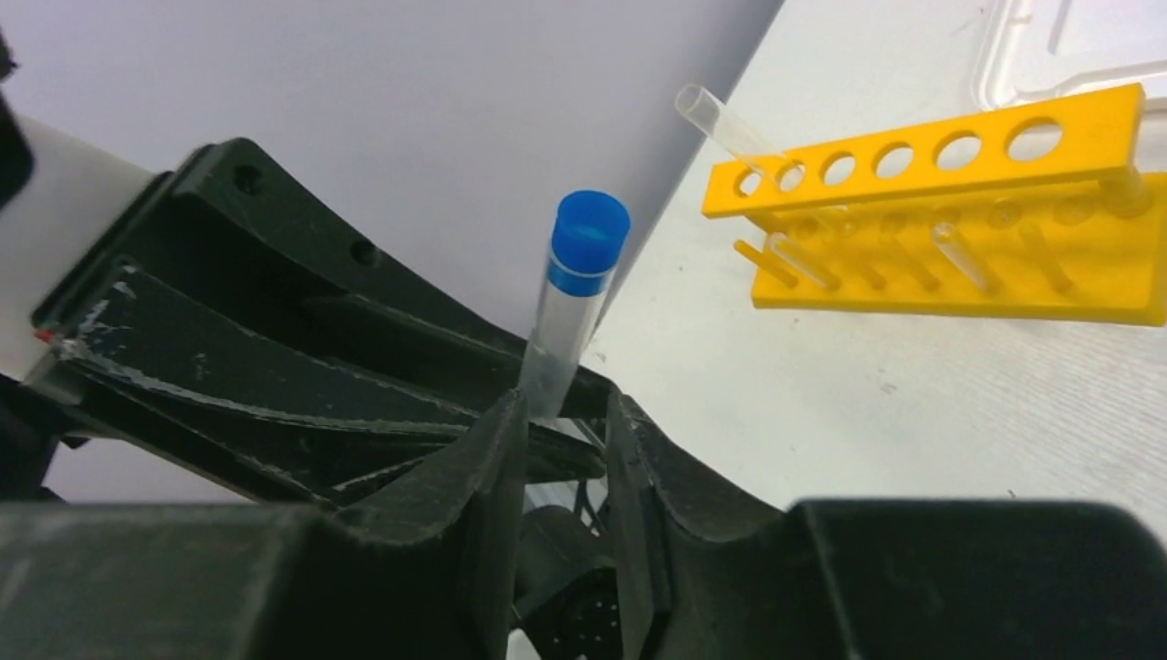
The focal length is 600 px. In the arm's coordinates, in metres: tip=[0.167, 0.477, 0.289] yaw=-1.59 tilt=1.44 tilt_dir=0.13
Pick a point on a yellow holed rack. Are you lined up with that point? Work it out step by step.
Yellow holed rack: at (1010, 237)
Spot straight below the gripper: (567, 402)
Gap right in the image ≈ 0.069 m
Gap up in the image ≈ 0.149 m
Image right, in the arm's axes = (cos(yaw), sin(yaw)) = (cos(-1.59), sin(-1.59)) = (-0.019, -1.000)
Image up, in the arm's axes = (-sin(yaw), cos(yaw)) = (1.000, -0.019)
Move = gap right × image right + gap up × image up = 0.069 × (-0.019, -1.000) + 0.149 × (1.000, -0.019) = (0.148, -0.072) m
Goal = tip + move = (0.167, 0.477) + (0.148, -0.072) = (0.315, 0.405) m
Distance to move = √(0.148² + (-0.072)²) = 0.165 m
Lined up (within 0.02 m)? 0.165 ≥ 0.02, so no
